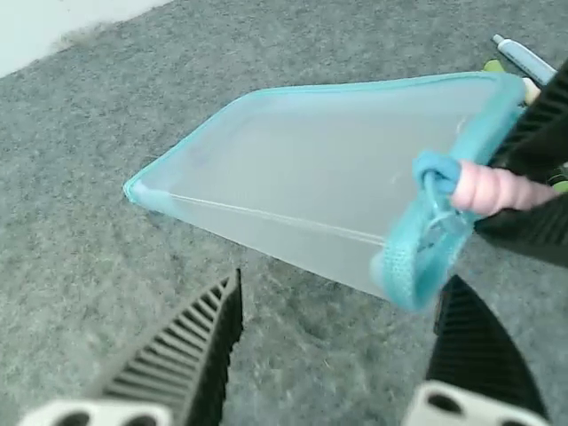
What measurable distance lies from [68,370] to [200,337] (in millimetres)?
190

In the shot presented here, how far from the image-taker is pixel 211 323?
99 millimetres

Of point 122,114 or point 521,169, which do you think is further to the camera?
point 122,114

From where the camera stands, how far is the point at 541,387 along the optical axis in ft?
0.669

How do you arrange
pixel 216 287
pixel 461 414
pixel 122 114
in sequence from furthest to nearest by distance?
pixel 122 114
pixel 216 287
pixel 461 414

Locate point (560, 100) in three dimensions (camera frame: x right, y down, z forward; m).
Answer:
(0.075, -0.031, 0.108)

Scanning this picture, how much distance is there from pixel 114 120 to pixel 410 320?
266 millimetres

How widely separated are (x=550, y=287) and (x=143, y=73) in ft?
1.096

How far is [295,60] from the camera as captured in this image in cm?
32.5

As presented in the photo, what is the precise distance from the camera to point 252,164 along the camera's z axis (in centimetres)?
26.4

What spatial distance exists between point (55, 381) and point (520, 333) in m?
0.264

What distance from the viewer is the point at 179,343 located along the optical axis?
9.2cm

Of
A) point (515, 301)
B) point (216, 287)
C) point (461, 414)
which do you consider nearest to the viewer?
point (461, 414)

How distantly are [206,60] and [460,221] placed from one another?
0.902 ft

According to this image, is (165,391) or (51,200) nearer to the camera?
(165,391)

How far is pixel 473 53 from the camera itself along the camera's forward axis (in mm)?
302

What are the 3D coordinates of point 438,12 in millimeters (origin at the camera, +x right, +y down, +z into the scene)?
(126, -163, 325)

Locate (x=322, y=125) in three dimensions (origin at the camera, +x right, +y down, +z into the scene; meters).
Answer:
(0.027, -0.061, 0.274)

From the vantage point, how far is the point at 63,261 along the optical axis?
0.271m

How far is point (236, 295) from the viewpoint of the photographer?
0.115 meters

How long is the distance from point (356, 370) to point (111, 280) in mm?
162

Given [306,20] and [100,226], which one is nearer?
[100,226]

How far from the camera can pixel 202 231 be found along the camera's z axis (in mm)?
267
